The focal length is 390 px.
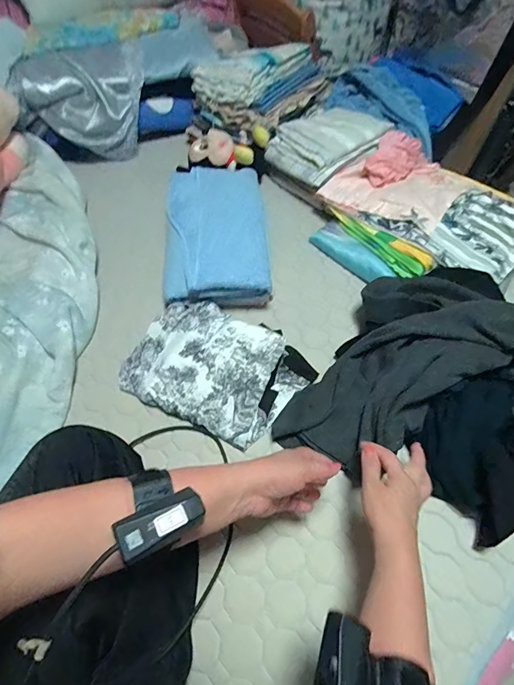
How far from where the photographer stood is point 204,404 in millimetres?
586

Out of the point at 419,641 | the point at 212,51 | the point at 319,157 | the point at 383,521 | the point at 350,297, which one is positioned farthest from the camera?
the point at 212,51

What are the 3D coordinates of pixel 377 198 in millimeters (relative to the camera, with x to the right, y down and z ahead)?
(252, -302, 819)

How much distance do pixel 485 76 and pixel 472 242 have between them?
0.786m

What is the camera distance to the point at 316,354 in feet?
2.228

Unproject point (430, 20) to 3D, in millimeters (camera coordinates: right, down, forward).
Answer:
(509, -945, 1149)

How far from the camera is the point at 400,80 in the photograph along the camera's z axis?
3.959 ft

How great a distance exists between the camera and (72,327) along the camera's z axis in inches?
25.51

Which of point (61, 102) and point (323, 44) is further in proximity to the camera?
point (323, 44)

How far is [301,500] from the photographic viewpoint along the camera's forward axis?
0.491 meters

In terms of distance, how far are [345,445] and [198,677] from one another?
1.066 feet

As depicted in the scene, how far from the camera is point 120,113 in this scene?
0.928 m

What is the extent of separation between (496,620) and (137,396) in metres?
0.558

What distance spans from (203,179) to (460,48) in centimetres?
92.8

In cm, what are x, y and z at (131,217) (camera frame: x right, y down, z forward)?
(-37.3, -37.1, 116.3)

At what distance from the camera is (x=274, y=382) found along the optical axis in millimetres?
622

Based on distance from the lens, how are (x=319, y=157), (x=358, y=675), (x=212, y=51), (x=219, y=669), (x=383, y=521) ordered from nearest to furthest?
(x=358, y=675) → (x=383, y=521) → (x=219, y=669) → (x=319, y=157) → (x=212, y=51)

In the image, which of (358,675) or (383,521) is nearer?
(358,675)

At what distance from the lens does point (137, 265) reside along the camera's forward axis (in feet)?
4.070

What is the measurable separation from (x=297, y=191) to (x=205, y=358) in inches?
20.73

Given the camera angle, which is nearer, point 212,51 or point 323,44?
point 212,51

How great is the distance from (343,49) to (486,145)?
1.968 feet

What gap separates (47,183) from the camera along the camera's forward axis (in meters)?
0.811
